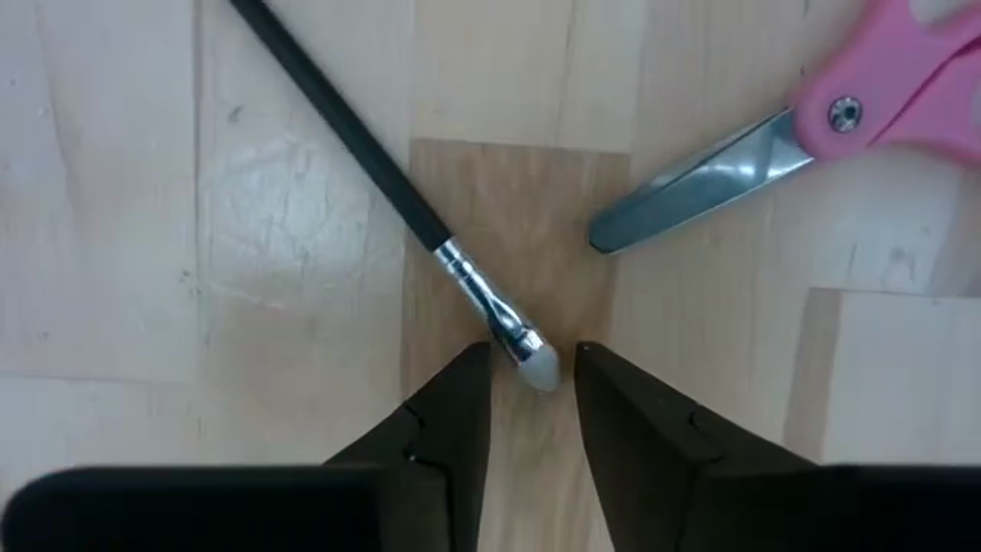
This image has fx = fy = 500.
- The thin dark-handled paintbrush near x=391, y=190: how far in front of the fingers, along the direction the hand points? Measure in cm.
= 0.5
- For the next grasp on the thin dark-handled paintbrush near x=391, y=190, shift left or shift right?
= left
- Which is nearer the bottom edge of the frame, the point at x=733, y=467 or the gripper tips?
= the point at x=733, y=467
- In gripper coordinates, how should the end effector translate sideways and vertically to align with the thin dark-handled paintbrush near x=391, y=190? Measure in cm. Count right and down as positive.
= (-3.1, -3.8)
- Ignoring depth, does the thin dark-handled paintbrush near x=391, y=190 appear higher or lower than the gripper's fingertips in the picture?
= higher
